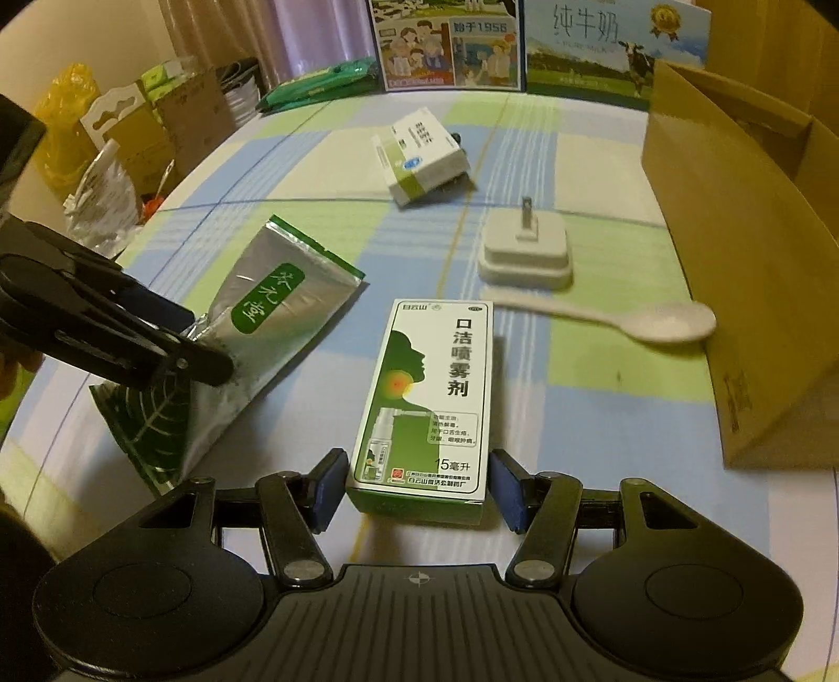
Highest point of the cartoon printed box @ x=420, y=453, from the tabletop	6 cm
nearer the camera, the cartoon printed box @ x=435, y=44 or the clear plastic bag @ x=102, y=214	The cartoon printed box
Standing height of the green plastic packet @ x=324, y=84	5 cm
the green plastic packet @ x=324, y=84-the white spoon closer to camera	The white spoon
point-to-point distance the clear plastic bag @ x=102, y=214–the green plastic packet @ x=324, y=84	84 cm
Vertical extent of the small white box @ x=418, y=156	4 cm
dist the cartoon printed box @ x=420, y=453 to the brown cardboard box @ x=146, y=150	130 cm
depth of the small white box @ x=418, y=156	31 cm
